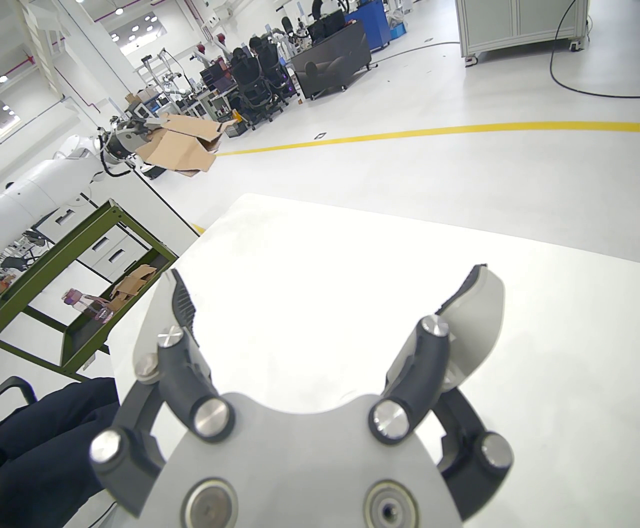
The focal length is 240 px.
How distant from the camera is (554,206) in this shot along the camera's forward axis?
0.931 m

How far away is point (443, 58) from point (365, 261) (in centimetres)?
364.2

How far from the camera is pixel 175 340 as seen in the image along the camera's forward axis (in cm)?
7.6

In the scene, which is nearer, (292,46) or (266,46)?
(266,46)

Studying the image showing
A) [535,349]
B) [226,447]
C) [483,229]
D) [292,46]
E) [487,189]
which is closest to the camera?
[226,447]

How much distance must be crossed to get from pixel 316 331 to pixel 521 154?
155.6cm

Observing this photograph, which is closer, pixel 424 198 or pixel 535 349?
pixel 535 349

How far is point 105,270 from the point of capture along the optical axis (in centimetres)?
137.1

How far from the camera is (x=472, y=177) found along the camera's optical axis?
126.2 centimetres

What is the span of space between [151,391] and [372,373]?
0.276 metres

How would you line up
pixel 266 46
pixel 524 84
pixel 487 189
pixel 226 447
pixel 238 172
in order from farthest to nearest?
pixel 266 46, pixel 238 172, pixel 524 84, pixel 487 189, pixel 226 447

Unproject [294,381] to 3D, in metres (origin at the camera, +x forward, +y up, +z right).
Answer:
(0.328, -0.187, -0.024)

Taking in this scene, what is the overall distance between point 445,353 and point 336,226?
1.431ft

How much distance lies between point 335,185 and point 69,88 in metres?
6.239

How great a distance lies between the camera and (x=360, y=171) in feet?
5.936

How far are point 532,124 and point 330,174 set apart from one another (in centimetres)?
136.5

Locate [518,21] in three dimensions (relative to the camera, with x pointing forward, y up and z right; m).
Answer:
(1.794, 1.991, 1.840)

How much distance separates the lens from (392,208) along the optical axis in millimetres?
1377

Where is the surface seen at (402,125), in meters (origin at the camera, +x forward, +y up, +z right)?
(2.007, 1.061, 0.793)

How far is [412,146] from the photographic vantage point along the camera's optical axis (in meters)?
1.729

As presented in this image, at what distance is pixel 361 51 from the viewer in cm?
351.9

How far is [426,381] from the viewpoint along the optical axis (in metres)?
0.061

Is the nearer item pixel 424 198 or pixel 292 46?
pixel 424 198
